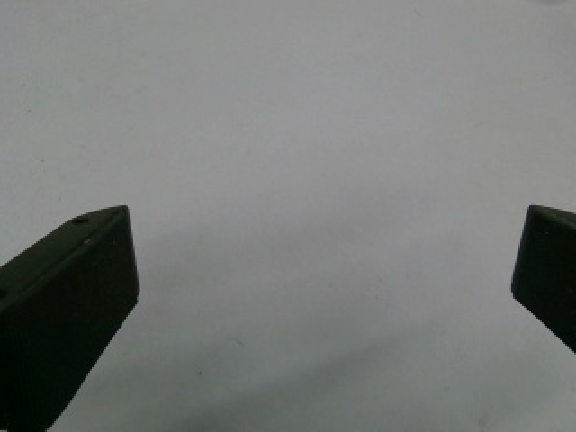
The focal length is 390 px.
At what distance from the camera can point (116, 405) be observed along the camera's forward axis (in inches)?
4.41

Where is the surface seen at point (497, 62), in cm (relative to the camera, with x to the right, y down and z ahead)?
(11.7, -8.6, 21.2)

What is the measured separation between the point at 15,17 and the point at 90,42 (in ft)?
0.131

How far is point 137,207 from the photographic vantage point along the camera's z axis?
0.145 meters

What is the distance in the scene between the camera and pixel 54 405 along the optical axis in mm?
64

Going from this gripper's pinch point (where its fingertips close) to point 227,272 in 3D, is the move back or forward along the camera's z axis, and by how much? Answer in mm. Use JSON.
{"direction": "forward", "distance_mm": 24}

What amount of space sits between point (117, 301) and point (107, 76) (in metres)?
0.133

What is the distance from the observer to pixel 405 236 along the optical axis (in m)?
0.150

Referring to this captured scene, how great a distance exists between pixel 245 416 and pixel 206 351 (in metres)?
0.022

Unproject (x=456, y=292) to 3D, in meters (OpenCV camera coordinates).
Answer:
(0.061, 0.028, 0.140)

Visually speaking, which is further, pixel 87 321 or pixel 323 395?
pixel 323 395

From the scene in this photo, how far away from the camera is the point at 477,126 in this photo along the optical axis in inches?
7.28

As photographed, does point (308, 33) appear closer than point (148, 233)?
No

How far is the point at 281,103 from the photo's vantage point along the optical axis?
180mm

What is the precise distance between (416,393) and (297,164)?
0.310ft

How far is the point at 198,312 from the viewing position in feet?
0.418

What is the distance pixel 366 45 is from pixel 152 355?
0.180 meters

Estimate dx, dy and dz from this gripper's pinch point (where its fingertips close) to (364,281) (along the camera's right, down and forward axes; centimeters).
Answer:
(1.4, 2.1, 2.7)

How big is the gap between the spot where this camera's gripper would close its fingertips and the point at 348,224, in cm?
4.0

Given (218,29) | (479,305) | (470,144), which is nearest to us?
(479,305)

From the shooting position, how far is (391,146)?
173mm

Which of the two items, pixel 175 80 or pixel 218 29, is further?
pixel 218 29

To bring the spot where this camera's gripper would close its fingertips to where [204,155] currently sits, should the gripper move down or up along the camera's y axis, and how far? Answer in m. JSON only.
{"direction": "up", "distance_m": 0.027}

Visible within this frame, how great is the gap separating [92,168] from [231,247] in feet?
0.208

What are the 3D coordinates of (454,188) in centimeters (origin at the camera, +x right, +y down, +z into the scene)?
(7.1, -1.2, 16.4)

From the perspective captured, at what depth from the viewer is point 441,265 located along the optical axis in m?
0.145

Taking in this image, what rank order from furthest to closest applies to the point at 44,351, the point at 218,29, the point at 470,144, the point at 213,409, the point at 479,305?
1. the point at 218,29
2. the point at 470,144
3. the point at 479,305
4. the point at 213,409
5. the point at 44,351
